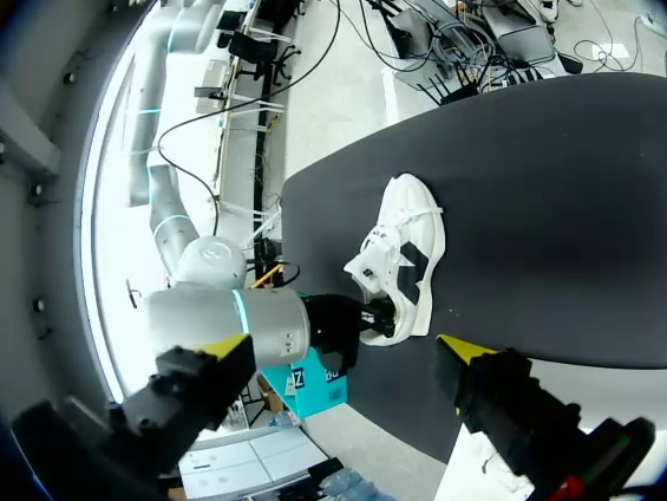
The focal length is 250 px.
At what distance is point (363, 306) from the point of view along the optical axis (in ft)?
1.111

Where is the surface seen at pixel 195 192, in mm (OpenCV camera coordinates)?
(-1780, -750, 2787)

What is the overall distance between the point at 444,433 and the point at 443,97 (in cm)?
127.9

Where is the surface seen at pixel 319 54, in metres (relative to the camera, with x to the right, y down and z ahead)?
(-0.173, -2.125, 2.088)

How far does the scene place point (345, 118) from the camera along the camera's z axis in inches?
71.05

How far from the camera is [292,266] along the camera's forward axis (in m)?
0.857

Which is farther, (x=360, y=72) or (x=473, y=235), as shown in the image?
(x=360, y=72)

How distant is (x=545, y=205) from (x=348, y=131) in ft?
5.816

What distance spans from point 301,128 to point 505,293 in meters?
2.601

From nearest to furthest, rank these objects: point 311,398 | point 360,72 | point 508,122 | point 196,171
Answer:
point 508,122 → point 311,398 → point 360,72 → point 196,171

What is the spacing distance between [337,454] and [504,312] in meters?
2.930

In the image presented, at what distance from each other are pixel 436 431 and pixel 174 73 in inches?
179.30

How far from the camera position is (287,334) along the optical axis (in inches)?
9.88

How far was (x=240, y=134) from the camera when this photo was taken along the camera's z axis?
3213mm

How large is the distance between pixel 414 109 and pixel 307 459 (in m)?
3.637

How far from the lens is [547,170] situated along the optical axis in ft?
0.735

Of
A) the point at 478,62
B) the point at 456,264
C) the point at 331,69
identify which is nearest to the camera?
the point at 456,264

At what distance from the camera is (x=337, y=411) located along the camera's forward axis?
2.091 meters

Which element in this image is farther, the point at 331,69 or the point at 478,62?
the point at 331,69

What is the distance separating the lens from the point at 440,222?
14.49 inches

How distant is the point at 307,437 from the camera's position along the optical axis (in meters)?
2.654

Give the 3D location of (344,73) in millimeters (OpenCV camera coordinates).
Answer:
(81, -1546, 1779)

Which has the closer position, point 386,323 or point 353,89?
point 386,323
